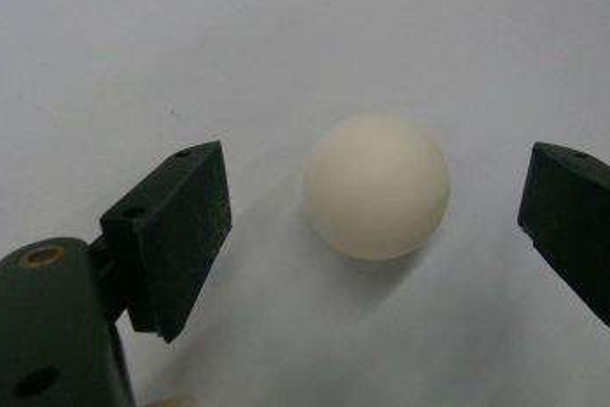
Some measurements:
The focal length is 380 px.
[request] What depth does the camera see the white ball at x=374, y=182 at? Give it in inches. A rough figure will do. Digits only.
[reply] 3
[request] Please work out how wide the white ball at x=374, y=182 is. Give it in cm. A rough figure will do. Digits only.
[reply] 4
